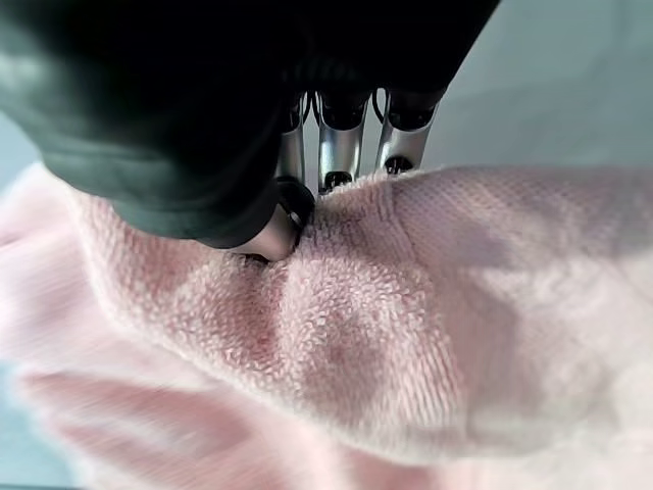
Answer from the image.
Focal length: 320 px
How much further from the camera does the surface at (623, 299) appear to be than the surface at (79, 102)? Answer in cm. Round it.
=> approx. 7 cm
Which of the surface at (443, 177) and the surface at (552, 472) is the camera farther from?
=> the surface at (552, 472)
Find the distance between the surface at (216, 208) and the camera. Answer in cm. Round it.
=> approx. 7 cm
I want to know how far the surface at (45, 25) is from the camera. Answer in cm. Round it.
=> approx. 4 cm
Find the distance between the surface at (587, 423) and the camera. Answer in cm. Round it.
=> approx. 15 cm
